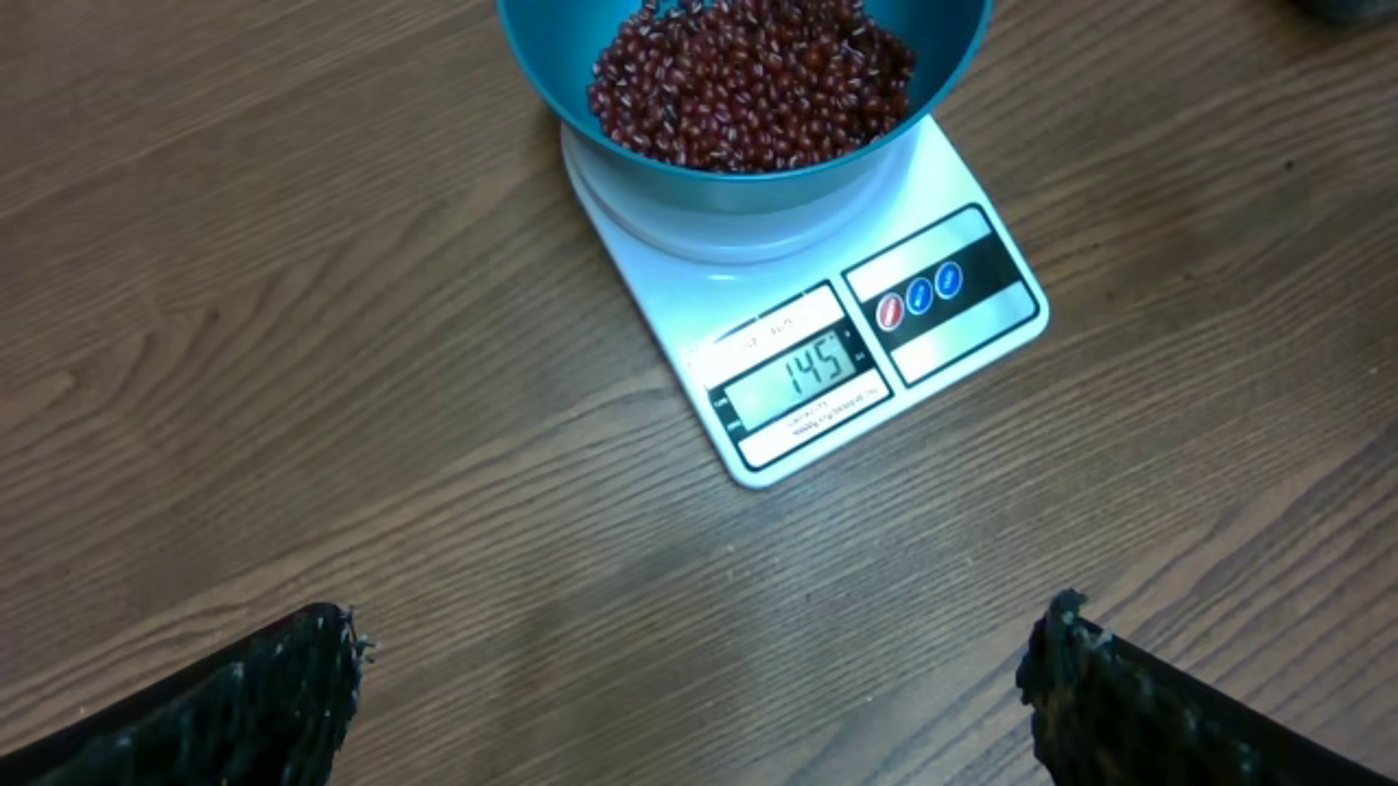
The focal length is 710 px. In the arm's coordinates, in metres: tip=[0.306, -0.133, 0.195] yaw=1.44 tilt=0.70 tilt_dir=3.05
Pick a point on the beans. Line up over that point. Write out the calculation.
Beans: at (743, 79)
Where the gripper would land: (711, 594)
Error right in the image ≈ 0.012 m
Error up in the image ≈ 0.193 m
Image right, in the arm's axes = (cos(yaw), sin(yaw)) = (cos(1.44), sin(1.44)) = (0.130, 0.991)
Image up, in the arm's axes = (-sin(yaw), cos(yaw)) = (-0.991, 0.130)
Move = error right × image right + error up × image up = 0.012 × (0.130, 0.991) + 0.193 × (-0.991, 0.130) = (-0.190, 0.037) m
New position = tip + move = (0.306, -0.133) + (-0.190, 0.037) = (0.116, -0.096) m
Distance to move = √((-0.190)² + 0.037²) = 0.194 m
Lined up before the move (within 0.02 m)? 0.194 ≥ 0.02, so no
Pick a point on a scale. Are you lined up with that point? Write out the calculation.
Scale: at (680, 306)
Where the gripper would land: (711, 594)
Error right in the image ≈ -0.013 m
Error up in the image ≈ 0.116 m
Image right, in the arm's axes = (cos(yaw), sin(yaw)) = (cos(1.44), sin(1.44)) = (0.130, 0.991)
Image up, in the arm's axes = (-sin(yaw), cos(yaw)) = (-0.991, 0.130)
Move = error right × image right + error up × image up = -0.013 × (0.130, 0.991) + 0.116 × (-0.991, 0.130) = (-0.117, 0.002) m
New position = tip + move = (0.306, -0.133) + (-0.117, 0.002) = (0.189, -0.131) m
Distance to move = √((-0.117)² + 0.002²) = 0.117 m
Lined up (within 0.02 m)? 0.117 ≥ 0.02, so no
